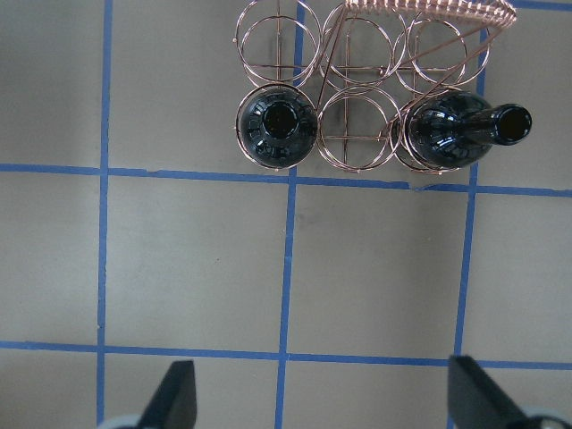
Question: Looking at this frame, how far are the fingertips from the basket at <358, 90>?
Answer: about 17.2 inches

